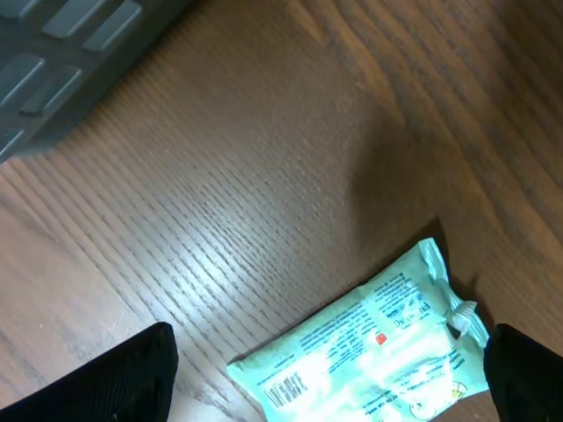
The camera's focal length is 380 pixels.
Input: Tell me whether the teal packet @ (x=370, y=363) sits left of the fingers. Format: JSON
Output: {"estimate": false}
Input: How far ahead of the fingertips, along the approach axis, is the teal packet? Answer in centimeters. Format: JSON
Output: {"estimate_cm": 7.1}
